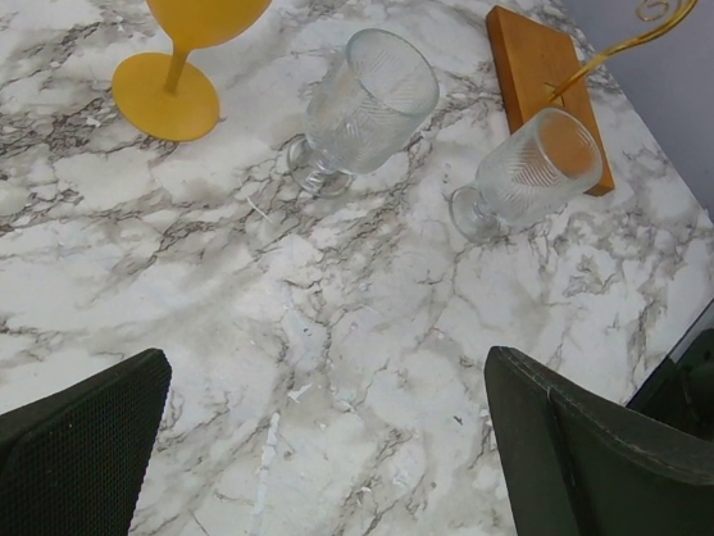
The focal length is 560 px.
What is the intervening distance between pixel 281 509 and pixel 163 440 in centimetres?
8.2

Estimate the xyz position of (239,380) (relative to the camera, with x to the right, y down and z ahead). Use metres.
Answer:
(-0.074, 0.071, 0.346)

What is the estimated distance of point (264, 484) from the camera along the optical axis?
32.8 centimetres

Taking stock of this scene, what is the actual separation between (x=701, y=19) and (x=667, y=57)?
5.4cm

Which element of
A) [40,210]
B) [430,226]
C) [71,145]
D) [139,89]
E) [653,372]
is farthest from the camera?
[653,372]

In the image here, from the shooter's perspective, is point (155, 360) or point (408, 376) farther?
point (408, 376)

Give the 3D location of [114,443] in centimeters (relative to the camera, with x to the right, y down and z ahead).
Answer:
(-5.1, 3.7, 11.3)

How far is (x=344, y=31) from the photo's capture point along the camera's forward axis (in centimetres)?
51.9

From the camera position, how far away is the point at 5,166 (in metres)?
0.329

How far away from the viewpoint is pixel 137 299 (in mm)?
336

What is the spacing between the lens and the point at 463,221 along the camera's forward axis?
49.3cm

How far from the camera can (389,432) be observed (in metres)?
0.381

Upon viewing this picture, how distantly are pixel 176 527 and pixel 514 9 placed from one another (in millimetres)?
665

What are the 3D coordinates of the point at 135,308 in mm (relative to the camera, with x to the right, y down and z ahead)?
(-134, 25, 333)

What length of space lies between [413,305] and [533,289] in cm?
13.9

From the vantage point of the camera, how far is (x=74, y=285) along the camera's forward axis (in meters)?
0.322

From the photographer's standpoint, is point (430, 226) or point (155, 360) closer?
point (155, 360)

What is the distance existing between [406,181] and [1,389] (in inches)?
13.11

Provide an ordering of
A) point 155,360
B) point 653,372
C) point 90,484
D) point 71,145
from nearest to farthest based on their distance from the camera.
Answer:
point 90,484 < point 155,360 < point 71,145 < point 653,372

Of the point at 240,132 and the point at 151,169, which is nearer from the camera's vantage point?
the point at 151,169

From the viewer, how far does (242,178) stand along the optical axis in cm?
40.5

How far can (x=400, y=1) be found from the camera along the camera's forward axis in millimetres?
579

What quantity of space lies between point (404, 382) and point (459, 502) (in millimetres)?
92
